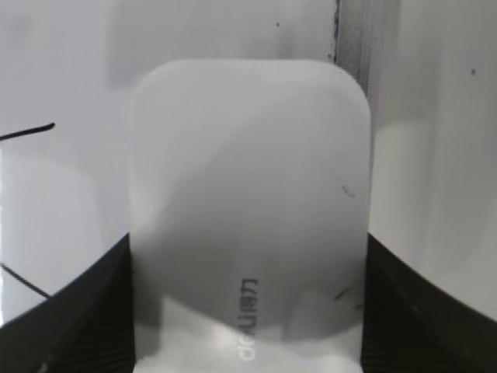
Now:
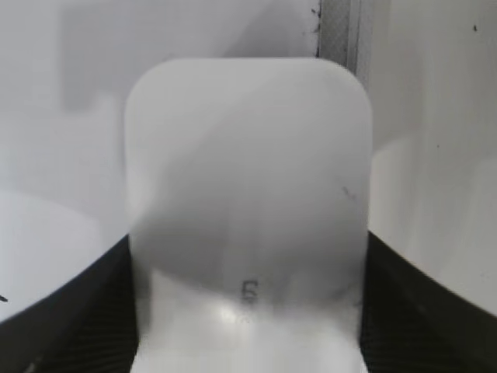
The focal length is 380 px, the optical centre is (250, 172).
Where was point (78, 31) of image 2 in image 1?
[131, 68]
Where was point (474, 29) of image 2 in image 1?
[474, 70]
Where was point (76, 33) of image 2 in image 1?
[129, 70]
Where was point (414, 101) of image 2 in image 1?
[419, 132]
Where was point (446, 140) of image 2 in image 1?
[449, 168]
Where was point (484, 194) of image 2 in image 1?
[485, 218]
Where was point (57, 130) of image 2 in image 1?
[108, 151]
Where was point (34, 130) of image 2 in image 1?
[88, 150]
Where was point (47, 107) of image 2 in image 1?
[101, 131]
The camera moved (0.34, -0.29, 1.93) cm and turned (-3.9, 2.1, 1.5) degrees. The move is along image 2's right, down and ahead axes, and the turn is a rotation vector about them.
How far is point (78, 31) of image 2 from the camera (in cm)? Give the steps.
Match in image 1: (131, 68)
Lens distortion: small
With the camera's turn undone = (131, 68) rotated by (3.9, -2.1, -1.5) degrees = (110, 42)
Shift in x = 110 − 78 = 32 px
Pixels from centre = 110 − 250 = -140 px
Depth = (focal length × move right − pixels from centre × move ahead) ÷ shift = (380 × 0.34 − (-140) × 1.93) ÷ 32 = (129.2 − (-270.2)) ÷ 32 = 399.4 ÷ 32 = 12.5 cm
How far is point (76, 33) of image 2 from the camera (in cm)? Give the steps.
Match in image 1: (129, 70)
Lens distortion: small
With the camera's turn undone = (129, 70) rotated by (3.9, -2.1, -1.5) degrees = (108, 44)
Shift in x = 108 − 76 = 32 px
Pixels from centre = 108 − 250 = -142 px
Depth = (focal length × move right − pixels from centre × move ahead) ÷ shift = (380 × 0.34 − (-142) × 1.93) ÷ 32 = (129.2 − (-274.06)) ÷ 32 = 403.26 ÷ 32 = 12.6 cm
